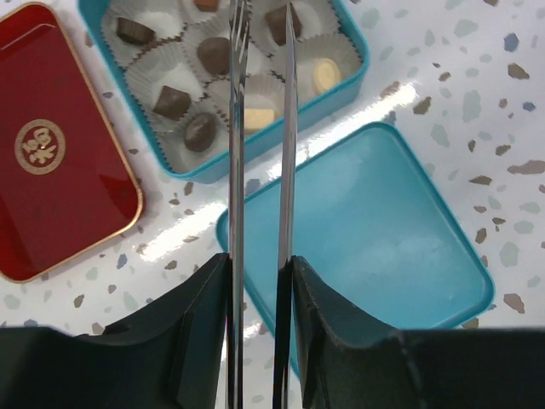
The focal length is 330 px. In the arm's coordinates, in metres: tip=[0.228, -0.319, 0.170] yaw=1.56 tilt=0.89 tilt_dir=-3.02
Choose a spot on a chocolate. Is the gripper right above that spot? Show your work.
Chocolate: pixel (131, 31)
Where the gripper would land: (291, 240)
Error right in the picture ≈ -0.145 m
Error up in the picture ≈ 0.188 m
Picture right, in the arm's axes = (cos(yaw), sin(yaw)) = (cos(1.56), sin(1.56)) = (0.011, 1.000)
Picture up, in the arm's axes = (-sin(yaw), cos(yaw)) = (-1.000, 0.011)
Move = error right × picture right + error up × picture up = -0.145 × (0.011, 1.000) + 0.188 × (-1.000, 0.011) = (-0.190, -0.143) m
Goal = tip + move = (0.228, -0.319) + (-0.190, -0.143) = (0.038, -0.462) m
Distance to move = √((-0.190)² + (-0.143)²) = 0.238 m
Lined up (within 0.02 m)? 0.238 ≥ 0.02, so no
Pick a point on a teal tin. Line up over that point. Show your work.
Teal tin: pixel (328, 102)
Where the gripper would land: (291, 240)
Error right in the picture ≈ 0.032 m
Error up in the picture ≈ 0.111 m
Picture right, in the arm's axes = (cos(yaw), sin(yaw)) = (cos(1.56), sin(1.56)) = (0.011, 1.000)
Picture up, in the arm's axes = (-sin(yaw), cos(yaw)) = (-1.000, 0.011)
Move = error right × picture right + error up × picture up = 0.032 × (0.011, 1.000) + 0.111 × (-1.000, 0.011) = (-0.111, 0.033) m
Goal = tip + move = (0.228, -0.319) + (-0.111, 0.033) = (0.117, -0.286) m
Distance to move = √((-0.111)² + 0.033²) = 0.116 m
Lined up before moving (within 0.02 m)? 0.116 ≥ 0.02, so no
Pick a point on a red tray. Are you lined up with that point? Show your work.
Red tray: pixel (71, 193)
Where the gripper would land: (291, 240)
Error right in the picture ≈ -0.220 m
Error up in the picture ≈ 0.043 m
Picture right, in the arm's axes = (cos(yaw), sin(yaw)) = (cos(1.56), sin(1.56)) = (0.011, 1.000)
Picture up, in the arm's axes = (-sin(yaw), cos(yaw)) = (-1.000, 0.011)
Move = error right × picture right + error up × picture up = -0.220 × (0.011, 1.000) + 0.043 × (-1.000, 0.011) = (-0.045, -0.220) m
Goal = tip + move = (0.228, -0.319) + (-0.045, -0.220) = (0.183, -0.539) m
Distance to move = √((-0.045)² + (-0.220)²) = 0.225 m
Lined up (within 0.02 m)? 0.225 ≥ 0.02, so no
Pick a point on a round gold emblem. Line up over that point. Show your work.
Round gold emblem: pixel (40, 144)
Where the gripper would land: (291, 240)
Error right in the picture ≈ -0.254 m
Error up in the picture ≈ 0.092 m
Picture right, in the arm's axes = (cos(yaw), sin(yaw)) = (cos(1.56), sin(1.56)) = (0.011, 1.000)
Picture up, in the arm's axes = (-sin(yaw), cos(yaw)) = (-1.000, 0.011)
Move = error right × picture right + error up × picture up = -0.254 × (0.011, 1.000) + 0.092 × (-1.000, 0.011) = (-0.095, -0.253) m
Goal = tip + move = (0.228, -0.319) + (-0.095, -0.253) = (0.133, -0.572) m
Distance to move = √((-0.095)² + (-0.253)²) = 0.270 m
Lined up before moving (within 0.02 m)? 0.270 ≥ 0.02, so no
